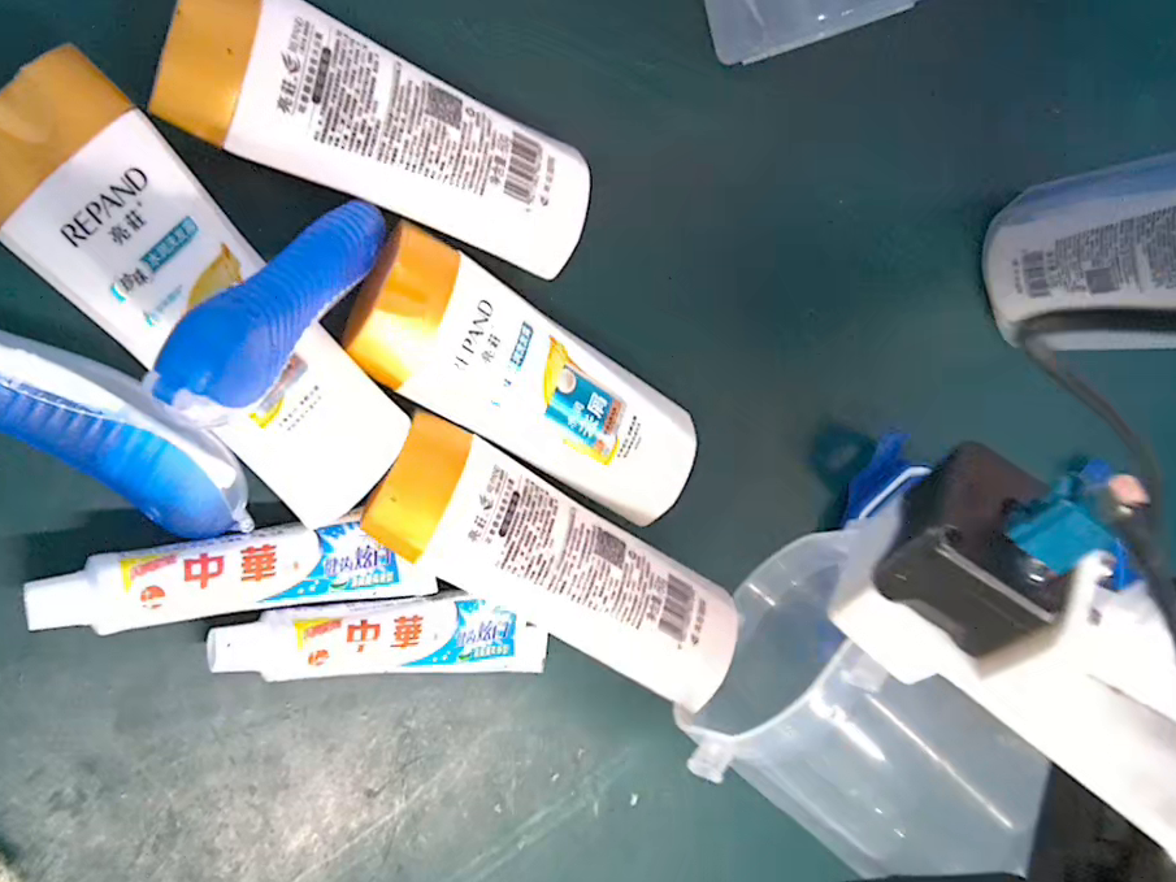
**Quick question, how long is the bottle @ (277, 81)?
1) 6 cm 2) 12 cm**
2) 12 cm

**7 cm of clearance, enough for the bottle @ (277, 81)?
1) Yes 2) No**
1) Yes

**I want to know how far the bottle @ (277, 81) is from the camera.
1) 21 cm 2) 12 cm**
1) 21 cm

